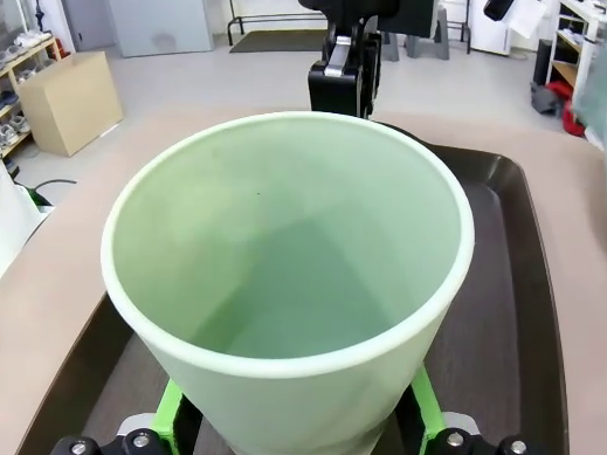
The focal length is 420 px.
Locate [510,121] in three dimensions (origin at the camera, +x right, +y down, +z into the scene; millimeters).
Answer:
(1195, -629, 2214)

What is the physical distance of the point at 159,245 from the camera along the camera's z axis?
10.3cm

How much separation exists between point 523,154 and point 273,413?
0.418 metres

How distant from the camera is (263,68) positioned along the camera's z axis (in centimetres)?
298.2

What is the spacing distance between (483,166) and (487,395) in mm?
220

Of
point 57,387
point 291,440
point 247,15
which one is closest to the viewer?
point 291,440

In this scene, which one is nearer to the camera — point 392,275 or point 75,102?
point 392,275

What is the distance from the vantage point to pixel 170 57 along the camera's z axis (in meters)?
3.468

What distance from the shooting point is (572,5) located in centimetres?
196.3

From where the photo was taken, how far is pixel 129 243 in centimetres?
9.0

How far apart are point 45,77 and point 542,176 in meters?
2.678

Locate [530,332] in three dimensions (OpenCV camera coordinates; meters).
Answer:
(0.142, 0.063, 0.233)

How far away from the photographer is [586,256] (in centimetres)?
29.0

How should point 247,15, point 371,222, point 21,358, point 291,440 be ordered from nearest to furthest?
point 291,440 < point 371,222 < point 21,358 < point 247,15

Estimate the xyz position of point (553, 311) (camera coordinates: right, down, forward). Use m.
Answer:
(0.153, 0.049, 0.225)

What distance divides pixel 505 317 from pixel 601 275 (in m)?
0.104

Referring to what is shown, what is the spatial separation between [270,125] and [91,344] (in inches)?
7.94

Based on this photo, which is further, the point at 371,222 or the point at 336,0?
the point at 336,0

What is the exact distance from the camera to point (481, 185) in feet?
1.177

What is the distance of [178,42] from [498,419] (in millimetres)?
3897

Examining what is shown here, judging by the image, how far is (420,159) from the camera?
100 millimetres

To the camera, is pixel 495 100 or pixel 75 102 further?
pixel 495 100

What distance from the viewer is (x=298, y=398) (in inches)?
2.69
